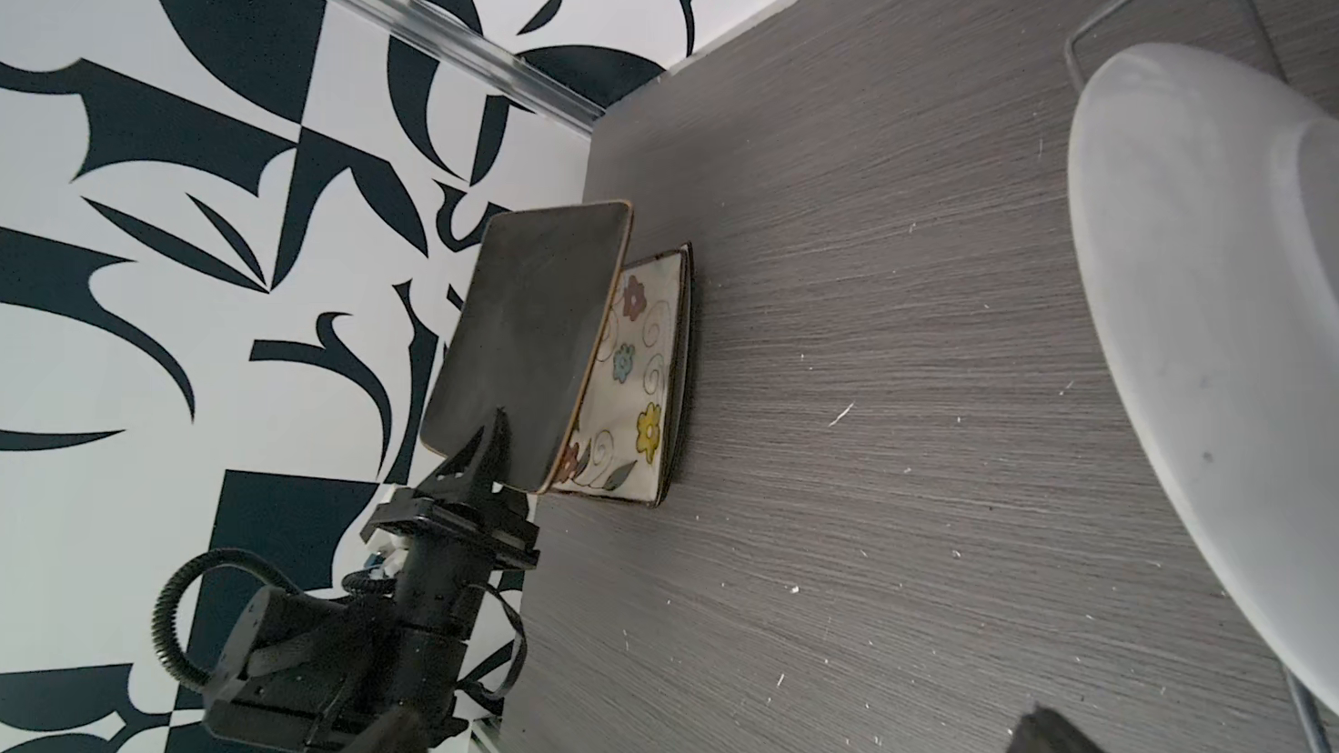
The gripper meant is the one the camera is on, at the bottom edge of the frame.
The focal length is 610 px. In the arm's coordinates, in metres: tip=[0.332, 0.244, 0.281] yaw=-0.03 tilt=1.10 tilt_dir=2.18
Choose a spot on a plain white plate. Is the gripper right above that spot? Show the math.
Plain white plate: at (1329, 386)
Going straight down, the gripper lands at: (1188, 655)
Error right in the image ≈ 0.073 m
Error up in the image ≈ 0.058 m
Image right, in the arm's axes = (cos(yaw), sin(yaw)) = (cos(-0.03), sin(-0.03)) = (1.000, -0.030)
Image up, in the arm's axes = (-sin(yaw), cos(yaw)) = (0.030, 1.000)
Move = error right × image right + error up × image up = 0.073 × (1.000, -0.030) + 0.058 × (0.030, 1.000) = (0.075, 0.056) m
Target = tip + move = (0.332, 0.244) + (0.075, 0.056) = (0.407, 0.300) m
Length of the move = √(0.075² + 0.056²) = 0.094 m
Lined up (within 0.02 m)? 0.094 ≥ 0.02, so no
